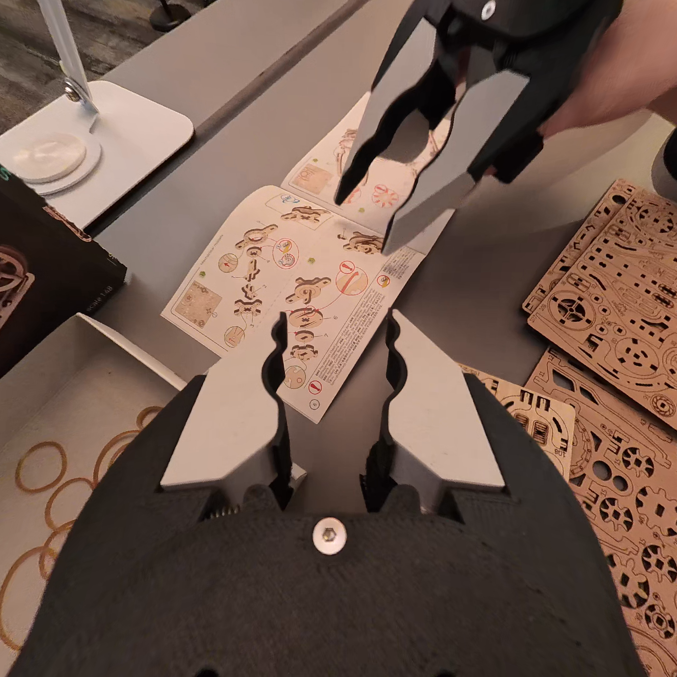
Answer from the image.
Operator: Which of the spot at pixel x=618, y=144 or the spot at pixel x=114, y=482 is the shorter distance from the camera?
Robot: spot at pixel x=114, y=482
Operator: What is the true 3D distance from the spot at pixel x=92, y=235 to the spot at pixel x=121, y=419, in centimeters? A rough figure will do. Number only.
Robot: 16
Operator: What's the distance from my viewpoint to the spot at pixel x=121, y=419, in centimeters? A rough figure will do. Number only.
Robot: 18
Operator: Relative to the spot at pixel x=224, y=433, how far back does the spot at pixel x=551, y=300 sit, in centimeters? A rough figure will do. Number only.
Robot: 12
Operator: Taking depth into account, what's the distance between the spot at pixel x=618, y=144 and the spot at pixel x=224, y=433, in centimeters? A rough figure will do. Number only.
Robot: 39
